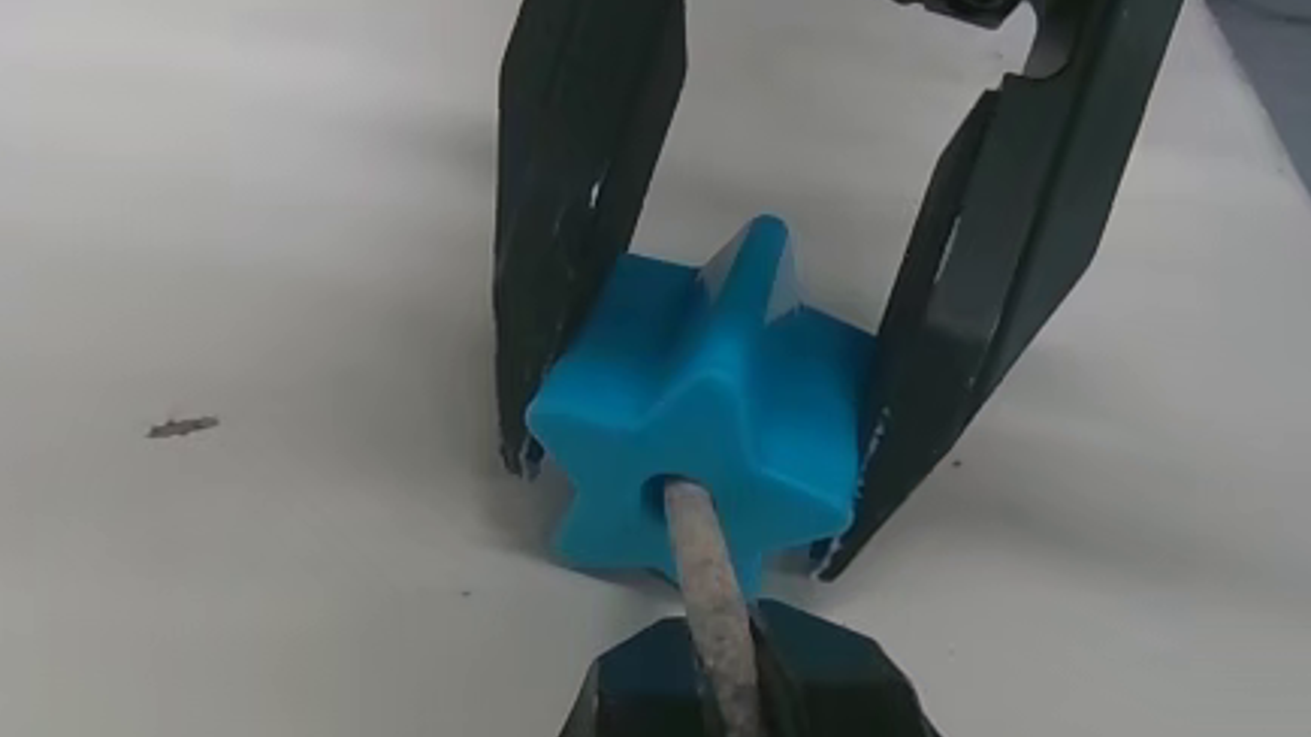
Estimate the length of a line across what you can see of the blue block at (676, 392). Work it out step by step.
Physical size: about 3.1 cm
Edges: (550, 374), (858, 418)
Size in the image = sqrt((858 - 550)^2 + (418 - 374)^2) = 311 px
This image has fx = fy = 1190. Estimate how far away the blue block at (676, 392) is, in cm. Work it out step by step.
Distance = focal length * physical size / size in the image = 1190 * 3.1 / 311 = 11.9 cm
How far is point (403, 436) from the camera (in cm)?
13.9
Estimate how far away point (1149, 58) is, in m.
0.11
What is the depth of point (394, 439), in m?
0.14
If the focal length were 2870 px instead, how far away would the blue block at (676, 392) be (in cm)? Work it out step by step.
Distance = focal length * physical size / size in the image = 2870 * 3.1 / 311 = 28.6 cm
